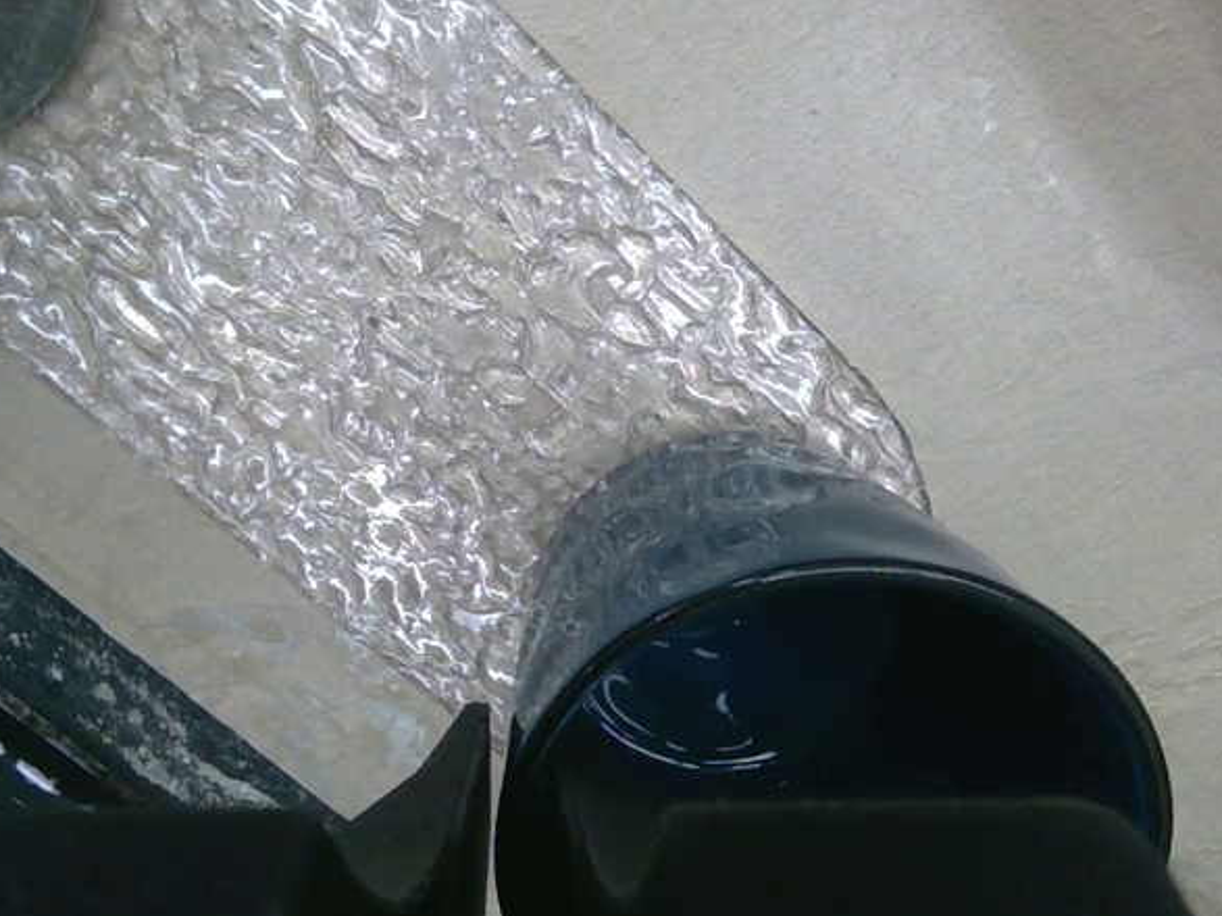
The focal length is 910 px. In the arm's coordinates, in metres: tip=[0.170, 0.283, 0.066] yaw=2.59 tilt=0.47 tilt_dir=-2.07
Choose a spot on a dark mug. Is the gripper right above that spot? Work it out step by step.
Dark mug: pixel (790, 648)
Where the gripper would land: (524, 585)
Gap right in the picture ≈ 0.058 m
Gap up in the picture ≈ -0.010 m
Picture right, in the arm's axes = (cos(yaw), sin(yaw)) = (cos(2.59), sin(2.59)) = (-0.852, 0.524)
Picture up, in the arm's axes = (-sin(yaw), cos(yaw)) = (-0.524, -0.852)
Move = gap right × picture right + gap up × picture up = 0.058 × (-0.852, 0.524) + (-0.010) × (-0.524, -0.852) = (-0.044, 0.039) m
Goal = tip + move = (0.170, 0.283) + (-0.044, 0.039) = (0.126, 0.322) m
Length of the move = √((-0.044)² + 0.039²) = 0.059 m
Lined up (within 0.02 m)? 0.059 ≥ 0.02, so no
